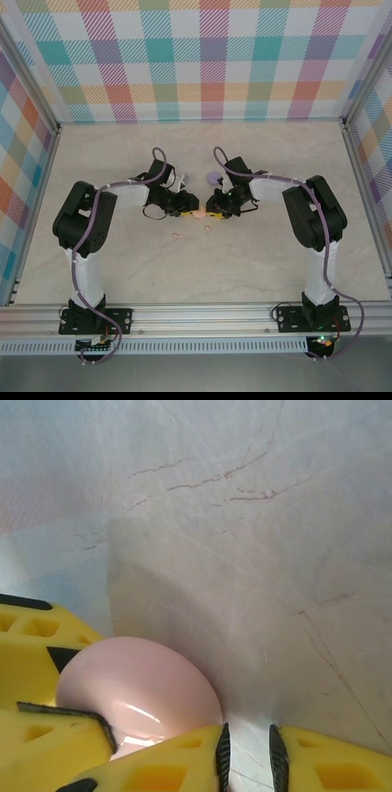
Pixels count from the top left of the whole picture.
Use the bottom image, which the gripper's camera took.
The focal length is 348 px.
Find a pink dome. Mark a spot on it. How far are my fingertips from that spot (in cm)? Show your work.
Where the fingertips would meet: pixel (250, 741), depth ≈ 9.3 cm
Pink dome: pixel (133, 693), depth ≈ 8.5 cm
Forward = object depth − fingertip depth = 8.5 − 9.3 = -0.8 cm
Right of the fingertips ≈ -2.9 cm
Down from the fingertips ≈ -1.5 cm
Distance = √(forward² + right² + down²) = √((-0.8)² + (-2.9)² + (-1.5)²) = 3.4 cm
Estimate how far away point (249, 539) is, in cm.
7.1
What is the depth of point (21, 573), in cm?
16.8
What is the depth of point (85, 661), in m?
0.090
